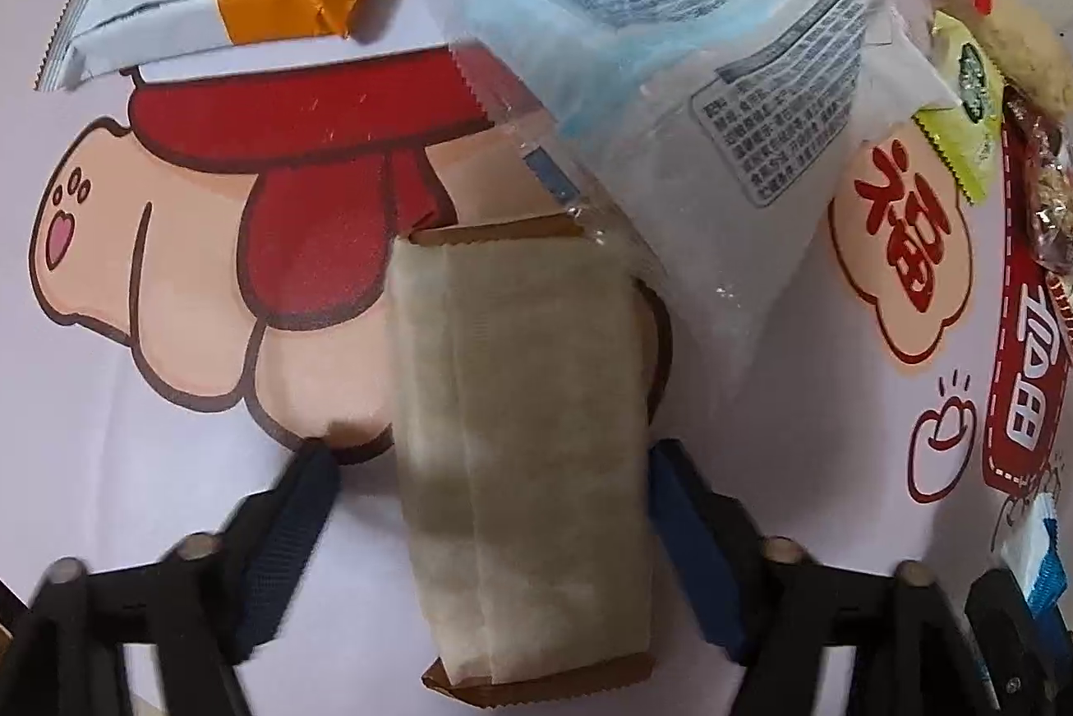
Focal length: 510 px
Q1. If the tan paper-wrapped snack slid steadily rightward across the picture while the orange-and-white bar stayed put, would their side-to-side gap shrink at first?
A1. no

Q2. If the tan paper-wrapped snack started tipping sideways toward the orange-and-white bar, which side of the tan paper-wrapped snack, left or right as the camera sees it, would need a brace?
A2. left

